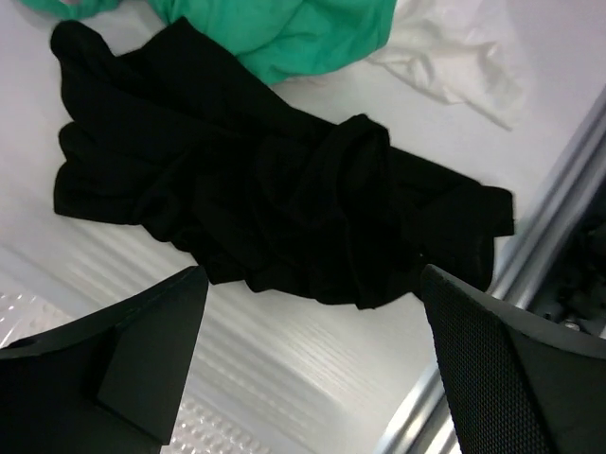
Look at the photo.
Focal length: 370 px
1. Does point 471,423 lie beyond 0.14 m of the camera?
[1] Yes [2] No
2
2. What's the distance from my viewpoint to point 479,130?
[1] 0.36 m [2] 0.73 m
1
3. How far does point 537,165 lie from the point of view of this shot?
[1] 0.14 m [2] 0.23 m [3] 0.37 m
3
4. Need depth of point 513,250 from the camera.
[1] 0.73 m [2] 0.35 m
2
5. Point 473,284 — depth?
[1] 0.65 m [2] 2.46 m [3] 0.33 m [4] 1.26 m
3
